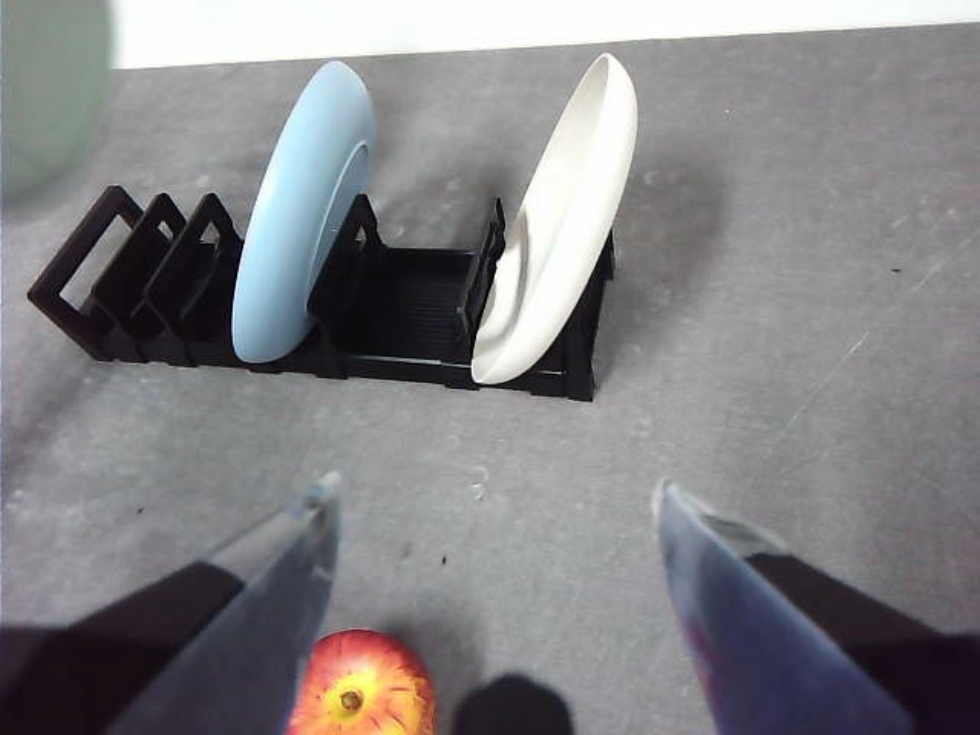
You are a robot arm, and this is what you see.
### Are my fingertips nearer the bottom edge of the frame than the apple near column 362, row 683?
No.

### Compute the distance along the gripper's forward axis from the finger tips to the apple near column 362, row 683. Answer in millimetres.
About 125 millimetres, forward only.

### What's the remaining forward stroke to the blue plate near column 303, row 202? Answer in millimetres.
The blue plate near column 303, row 202 is 256 millimetres ahead.

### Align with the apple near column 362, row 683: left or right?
It's left for the apple near column 362, row 683.

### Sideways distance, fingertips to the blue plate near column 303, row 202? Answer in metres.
Looks like 0.104 metres to the left.

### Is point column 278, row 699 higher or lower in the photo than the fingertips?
In the photo, point column 278, row 699 appears lower than the fingertips.

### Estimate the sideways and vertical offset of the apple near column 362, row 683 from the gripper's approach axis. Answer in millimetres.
It's 63 millimetres to the left and 175 millimetres down in the gripper's frame.

